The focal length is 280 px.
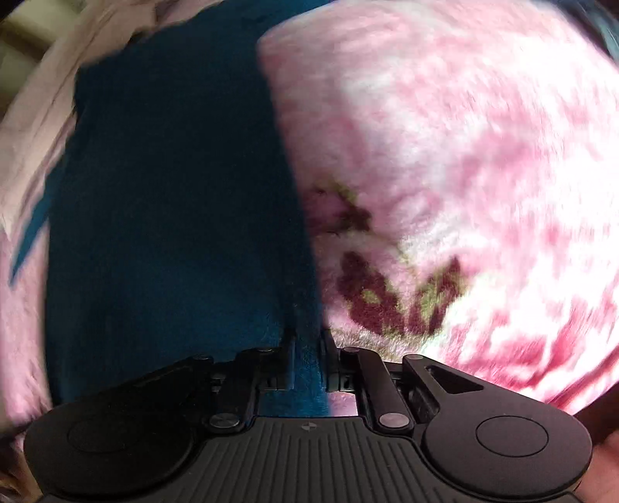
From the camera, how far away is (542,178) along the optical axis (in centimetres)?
14.4

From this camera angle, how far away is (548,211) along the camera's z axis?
0.14 m

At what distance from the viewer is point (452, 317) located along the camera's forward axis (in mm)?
158

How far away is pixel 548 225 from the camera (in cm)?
14.0
